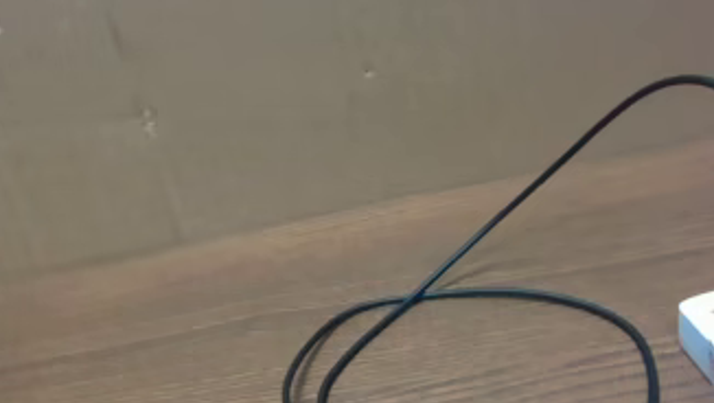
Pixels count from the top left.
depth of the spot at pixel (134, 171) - 62.0 centimeters
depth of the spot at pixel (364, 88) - 60.3 centimeters
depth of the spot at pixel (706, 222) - 50.4 centimeters
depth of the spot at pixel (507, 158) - 63.0 centimeters
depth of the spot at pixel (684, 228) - 50.0 centimeters
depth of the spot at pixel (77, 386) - 45.8 centimeters
